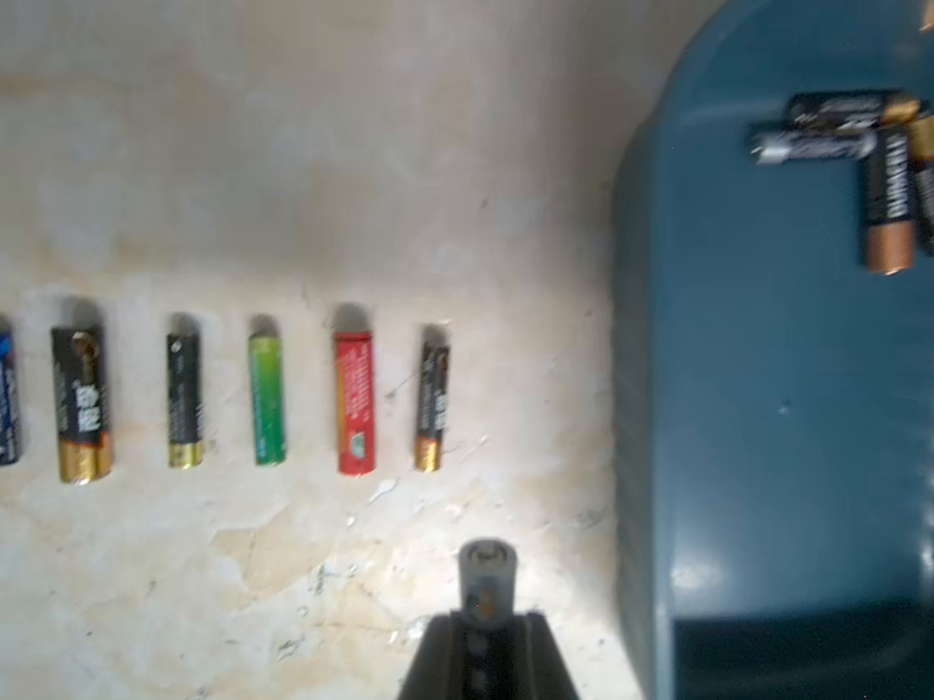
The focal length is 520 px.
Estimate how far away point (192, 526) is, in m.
0.190
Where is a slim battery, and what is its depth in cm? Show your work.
Pixel: (350, 342)
Edges: (353, 332), (357, 475)
Size in the image = √((357 − 353)² + (475 − 332)²) = 143 px
Real size ≈ 4.6 cm
Depth = focal length × real size / size in the image = 520 × 4.6 / 143 = 16.7 cm
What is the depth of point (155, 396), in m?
0.183
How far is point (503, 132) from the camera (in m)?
0.186
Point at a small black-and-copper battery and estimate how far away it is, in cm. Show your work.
Pixel: (86, 449)
Edges: (77, 327), (87, 482)
Size in the image = √((87 − 77)² + (482 − 327)²) = 155 px
Real size ≈ 4.8 cm
Depth = focal length × real size / size in the image = 520 × 4.8 / 155 = 16.1 cm
